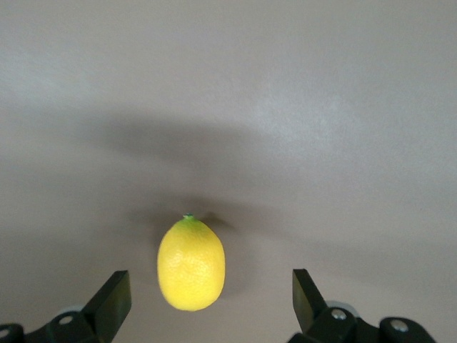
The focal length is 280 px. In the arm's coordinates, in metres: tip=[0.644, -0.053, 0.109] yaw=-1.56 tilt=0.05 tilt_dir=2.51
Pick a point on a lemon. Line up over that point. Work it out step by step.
Lemon: pixel (191, 265)
Spot straight below the gripper: (221, 218)
Gap right in the image ≈ -0.019 m
Gap up in the image ≈ -0.015 m
Image right, in the arm's axes = (cos(yaw), sin(yaw)) = (cos(-1.56), sin(-1.56)) = (0.011, -1.000)
Image up, in the arm's axes = (-sin(yaw), cos(yaw)) = (1.000, 0.011)
Move = gap right × image right + gap up × image up = -0.019 × (0.011, -1.000) + (-0.015) × (1.000, 0.011) = (-0.015, 0.019) m
Goal = tip + move = (0.644, -0.053) + (-0.015, 0.019) = (0.629, -0.034) m
Distance to move = √((-0.015)² + 0.019²) = 0.024 m
Lined up to begin with (within 0.02 m)? 0.024 ≥ 0.02, so no
